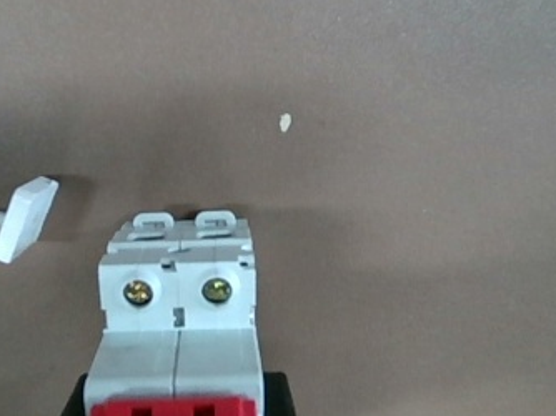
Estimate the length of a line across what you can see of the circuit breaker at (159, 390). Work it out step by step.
True size ≈ 3.6 cm
Endpoints: (85, 393), (261, 388)
Size in pixels = √((261 - 85)² + (393 - 388)²) = 176 px
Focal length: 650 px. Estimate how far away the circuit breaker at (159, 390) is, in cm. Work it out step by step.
Depth = focal length · true size / size in pixels = 650 · 3.6 / 176 = 13.3 cm
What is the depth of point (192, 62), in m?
0.182
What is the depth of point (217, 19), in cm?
17.9
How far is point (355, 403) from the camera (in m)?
0.198
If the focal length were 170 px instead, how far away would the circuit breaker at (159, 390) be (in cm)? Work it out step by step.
Depth = focal length · true size / size in pixels = 170 · 3.6 / 176 = 3.5 cm
